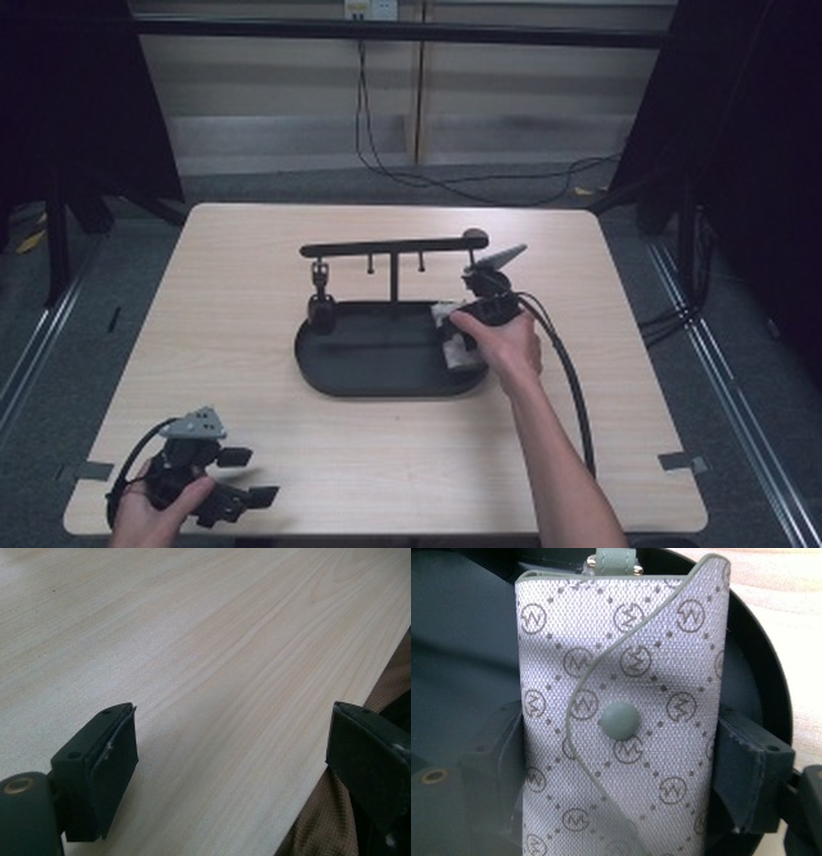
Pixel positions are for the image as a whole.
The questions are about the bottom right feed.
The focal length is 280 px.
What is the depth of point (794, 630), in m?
0.109
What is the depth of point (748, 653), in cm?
10.6
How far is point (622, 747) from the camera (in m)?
0.078
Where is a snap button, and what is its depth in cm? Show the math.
Position in the image: (620, 722)
Edge pixels: (603, 712), (637, 729)
Size in the image = √((637 - 603)² + (729 - 712)²) = 38 px
Physical size ≈ 1.0 cm
Depth = focal length · physical size / size in the image = 280 · 1.0 / 38 = 7.4 cm
